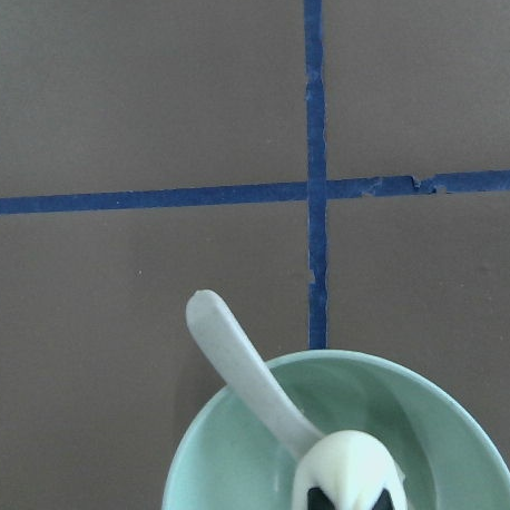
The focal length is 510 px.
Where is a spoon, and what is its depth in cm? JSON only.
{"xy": [239, 363], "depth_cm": 20.9}
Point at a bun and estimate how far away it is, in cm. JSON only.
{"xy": [347, 472], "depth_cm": 17.2}
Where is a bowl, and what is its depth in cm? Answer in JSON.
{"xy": [202, 466], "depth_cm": 21.6}
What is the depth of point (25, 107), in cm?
30.7
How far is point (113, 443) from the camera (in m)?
0.271
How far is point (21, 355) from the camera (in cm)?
28.9
